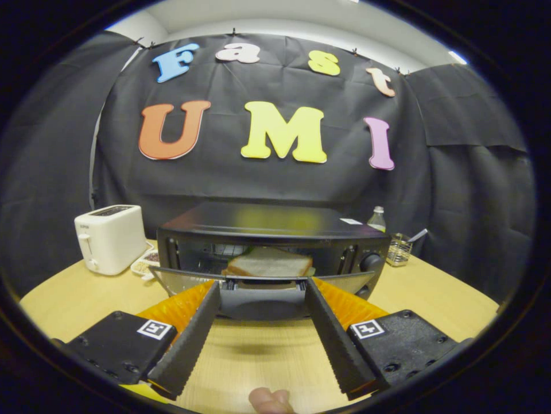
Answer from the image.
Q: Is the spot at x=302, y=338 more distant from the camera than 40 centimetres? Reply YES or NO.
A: NO.
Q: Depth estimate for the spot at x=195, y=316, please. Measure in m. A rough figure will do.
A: That's 0.08 metres.
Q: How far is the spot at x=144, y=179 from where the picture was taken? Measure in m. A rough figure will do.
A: That's 0.59 metres.
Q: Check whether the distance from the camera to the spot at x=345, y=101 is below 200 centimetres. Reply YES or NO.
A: YES.
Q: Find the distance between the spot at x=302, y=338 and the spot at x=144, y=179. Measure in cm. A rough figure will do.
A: They're about 75 centimetres apart.
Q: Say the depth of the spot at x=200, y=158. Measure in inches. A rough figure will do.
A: The spot at x=200, y=158 sits about 25 inches away.
